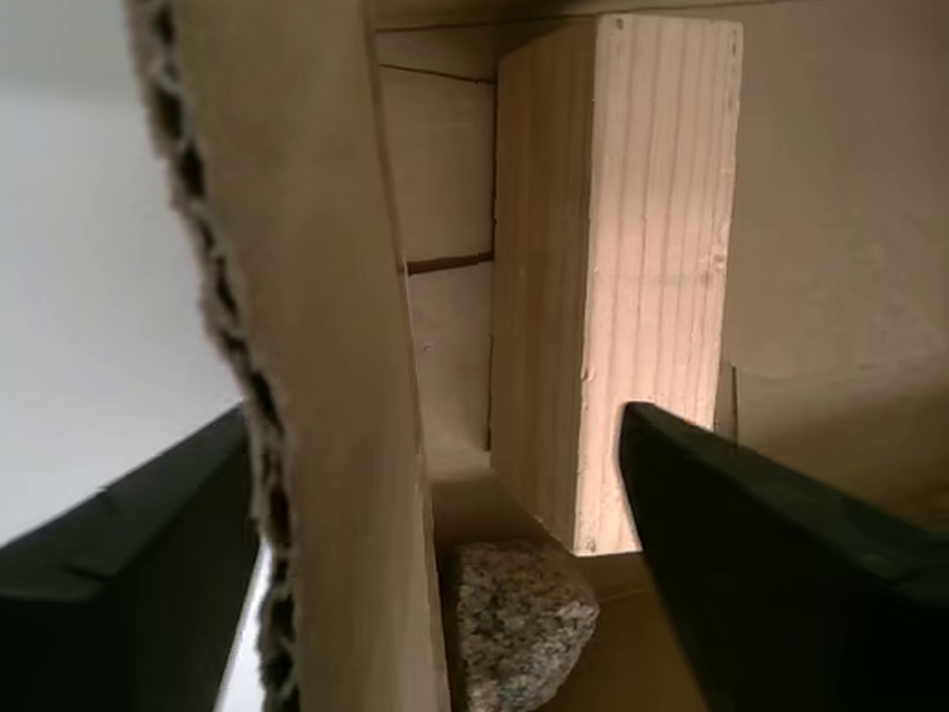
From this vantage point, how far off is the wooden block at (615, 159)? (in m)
about 0.157 metres
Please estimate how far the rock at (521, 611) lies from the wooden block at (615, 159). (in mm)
about 124 millimetres
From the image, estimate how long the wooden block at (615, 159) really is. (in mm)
about 123 millimetres
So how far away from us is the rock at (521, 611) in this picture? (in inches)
about 7.8 inches
